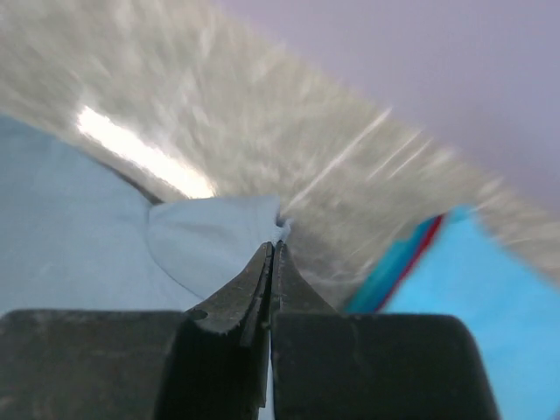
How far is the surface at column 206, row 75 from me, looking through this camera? Looks like 40.9 centimetres.
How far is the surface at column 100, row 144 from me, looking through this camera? Looks like 39.8 centimetres.
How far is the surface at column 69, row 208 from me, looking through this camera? Looks like 38.1 centimetres.
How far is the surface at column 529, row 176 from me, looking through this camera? Looks like 39.7 centimetres.
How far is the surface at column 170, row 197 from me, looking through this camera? Looks like 40.0 centimetres.
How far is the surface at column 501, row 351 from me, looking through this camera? Looks like 34.7 centimetres.
